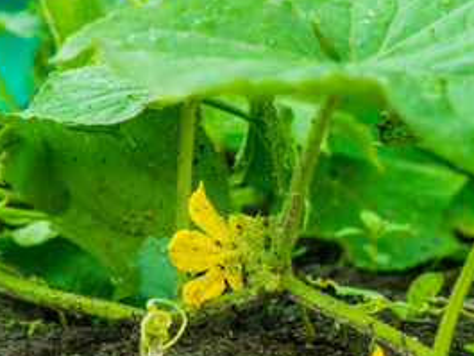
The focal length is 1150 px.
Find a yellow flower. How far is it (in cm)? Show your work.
Location: (210, 249)
Edge pixels: (204, 185), (206, 301)
Apparent span = sqrt((206 - 204)**2 + (301 - 185)**2) = 116 px
True span ~ 3.9 cm
Distance from the camera = focal length * true span / apparent span = 1150 * 3.9 / 116 = 38.7 cm
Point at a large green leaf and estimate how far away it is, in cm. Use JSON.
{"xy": [399, 54], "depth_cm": 35.0}
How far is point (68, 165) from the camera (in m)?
0.44
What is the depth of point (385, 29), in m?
0.36
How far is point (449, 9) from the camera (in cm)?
36.0
